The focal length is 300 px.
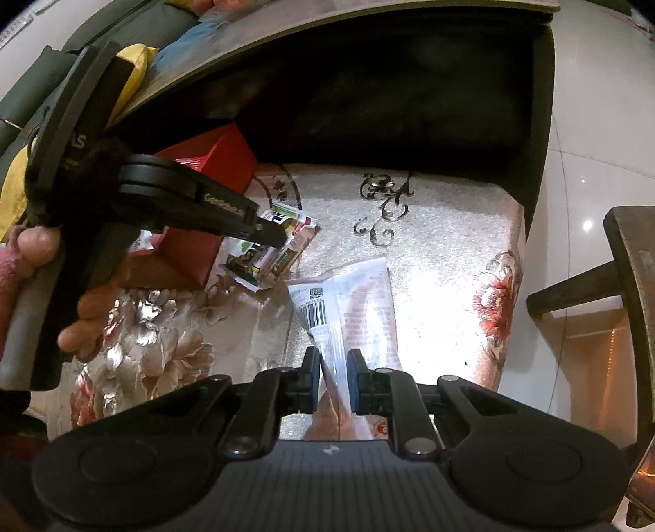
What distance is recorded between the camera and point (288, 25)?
166mm

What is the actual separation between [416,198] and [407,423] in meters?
0.219

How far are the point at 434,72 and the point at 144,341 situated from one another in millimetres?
368

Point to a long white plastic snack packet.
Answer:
(348, 298)

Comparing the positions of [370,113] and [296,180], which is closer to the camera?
[370,113]

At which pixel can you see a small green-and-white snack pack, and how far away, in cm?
(262, 264), 25.7 cm

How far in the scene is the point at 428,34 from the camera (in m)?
0.139

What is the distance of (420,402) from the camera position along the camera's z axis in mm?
75

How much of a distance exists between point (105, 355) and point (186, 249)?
0.651ft

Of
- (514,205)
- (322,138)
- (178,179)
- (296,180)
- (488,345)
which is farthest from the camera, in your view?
(296,180)

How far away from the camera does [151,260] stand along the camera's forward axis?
246 mm

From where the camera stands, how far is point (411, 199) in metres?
0.248

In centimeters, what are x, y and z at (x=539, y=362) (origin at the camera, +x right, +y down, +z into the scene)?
(30.5, 11.4, 35.8)

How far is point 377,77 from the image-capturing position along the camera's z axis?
19.1 cm

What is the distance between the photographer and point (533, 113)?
0.534 ft

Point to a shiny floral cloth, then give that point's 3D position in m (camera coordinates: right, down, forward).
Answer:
[442, 229], at (0.087, -0.043, 0.223)

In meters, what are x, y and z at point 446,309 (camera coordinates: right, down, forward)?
(0.077, 0.016, 0.191)

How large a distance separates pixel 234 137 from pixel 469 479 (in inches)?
14.49

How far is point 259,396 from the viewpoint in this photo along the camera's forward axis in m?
0.078

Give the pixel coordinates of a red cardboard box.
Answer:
(213, 163)

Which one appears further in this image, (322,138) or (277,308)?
(322,138)
